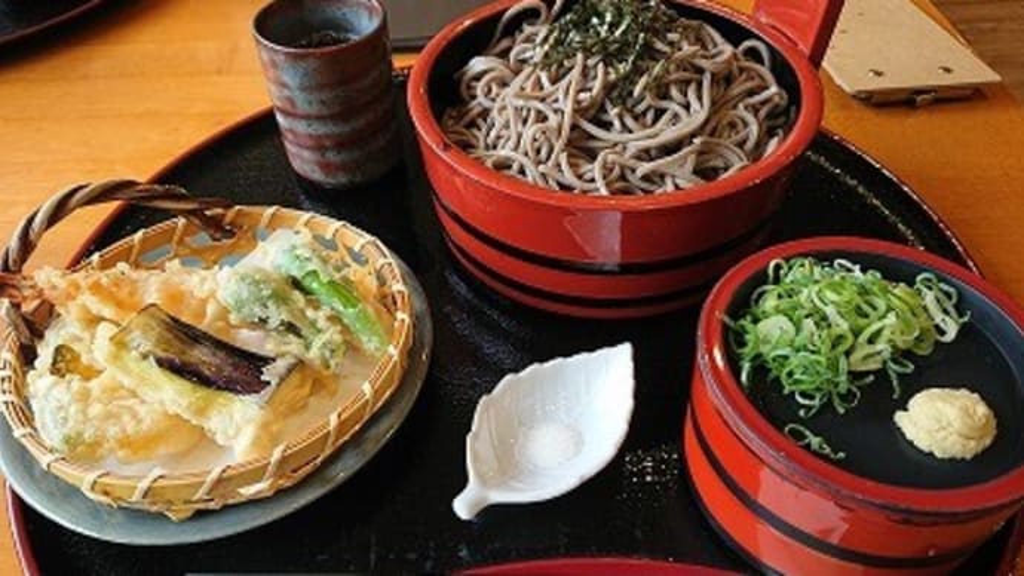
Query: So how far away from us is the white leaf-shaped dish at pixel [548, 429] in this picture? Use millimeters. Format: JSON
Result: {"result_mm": 494}
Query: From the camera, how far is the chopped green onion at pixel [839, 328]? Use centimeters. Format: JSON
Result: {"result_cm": 44.9}
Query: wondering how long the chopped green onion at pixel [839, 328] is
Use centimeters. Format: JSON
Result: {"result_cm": 7.2}
